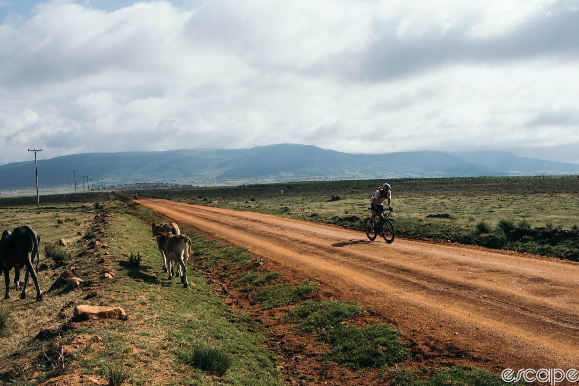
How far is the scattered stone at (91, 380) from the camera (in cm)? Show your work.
Endpoints: (80, 381), (100, 383)
Physical size ≈ 30.4 cm
Size in pixels = √((100 − 80)² + (383 − 381)²) = 20 px
Focal length ≈ 370 px
Depth = focal length × physical size / size in pixels = 370 × 30.4 / 20 = 562.4 cm
